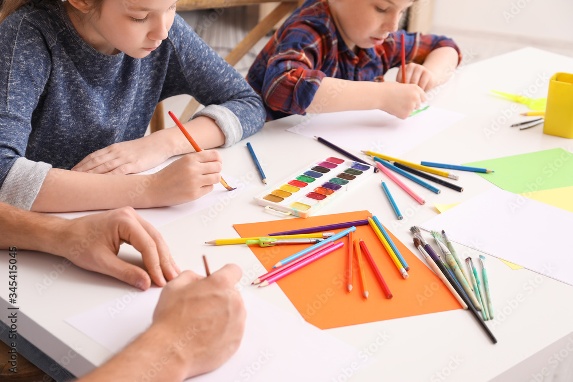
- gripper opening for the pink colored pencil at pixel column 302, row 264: 7 mm
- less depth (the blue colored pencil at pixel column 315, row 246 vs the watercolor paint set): the blue colored pencil
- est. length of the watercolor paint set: 196 mm
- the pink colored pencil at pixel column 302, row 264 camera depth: 1062 mm
